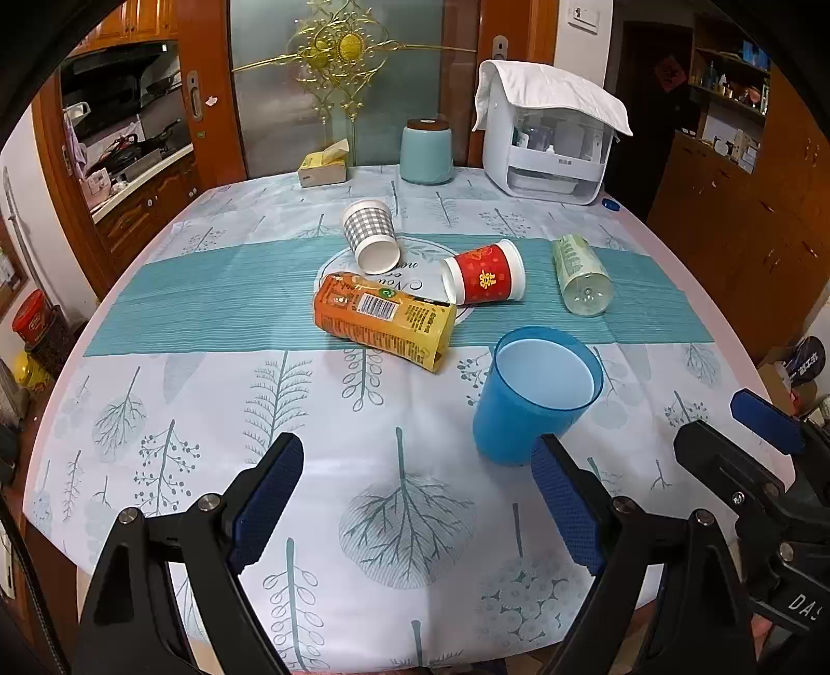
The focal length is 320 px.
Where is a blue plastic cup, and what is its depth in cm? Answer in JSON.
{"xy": [545, 378], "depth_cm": 18.1}
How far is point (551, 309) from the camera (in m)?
0.36
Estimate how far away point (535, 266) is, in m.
0.42
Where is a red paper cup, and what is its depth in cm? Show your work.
Position in the image: (488, 272)
Endpoints: (475, 249), (492, 301)
Apparent size = √((492 - 475)² + (301 - 249)²) = 55 px
Real size ≈ 5.8 cm
Depth = focal length × real size / apparent size = 320 × 5.8 / 55 = 33.7 cm
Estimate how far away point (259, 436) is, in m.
0.24
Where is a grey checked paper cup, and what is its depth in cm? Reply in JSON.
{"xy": [367, 219], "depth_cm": 36.6}
